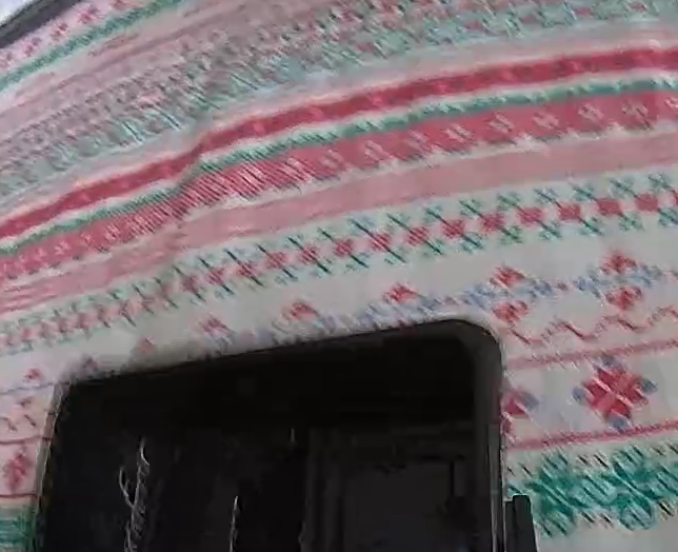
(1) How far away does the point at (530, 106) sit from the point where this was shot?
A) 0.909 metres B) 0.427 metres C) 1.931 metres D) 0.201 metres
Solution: D)
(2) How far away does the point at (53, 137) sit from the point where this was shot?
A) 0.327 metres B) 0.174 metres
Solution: A)
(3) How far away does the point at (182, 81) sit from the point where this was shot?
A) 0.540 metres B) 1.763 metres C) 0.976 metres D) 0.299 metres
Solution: D)
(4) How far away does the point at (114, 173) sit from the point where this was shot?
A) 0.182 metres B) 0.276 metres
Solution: B)
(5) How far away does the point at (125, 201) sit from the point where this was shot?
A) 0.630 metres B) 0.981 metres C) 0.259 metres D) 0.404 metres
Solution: C)
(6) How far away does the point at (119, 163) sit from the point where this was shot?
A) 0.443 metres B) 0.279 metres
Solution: B)
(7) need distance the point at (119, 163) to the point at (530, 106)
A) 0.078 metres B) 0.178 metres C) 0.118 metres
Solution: B)
